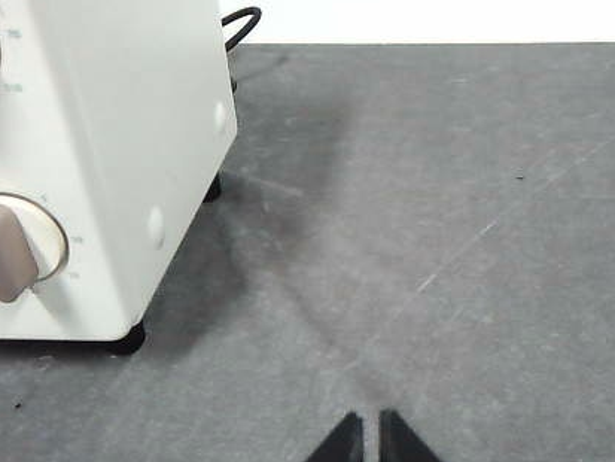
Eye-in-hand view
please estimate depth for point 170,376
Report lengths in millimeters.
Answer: It's about 302 mm away.
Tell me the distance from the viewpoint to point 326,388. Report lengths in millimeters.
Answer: Looks like 288 mm.
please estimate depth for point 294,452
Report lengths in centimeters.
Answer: 26.0 cm or so.
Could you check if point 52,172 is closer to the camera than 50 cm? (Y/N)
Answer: Y
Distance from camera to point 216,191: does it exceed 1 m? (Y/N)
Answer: N
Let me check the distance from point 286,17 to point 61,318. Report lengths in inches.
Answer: The distance is about 18.3 in.
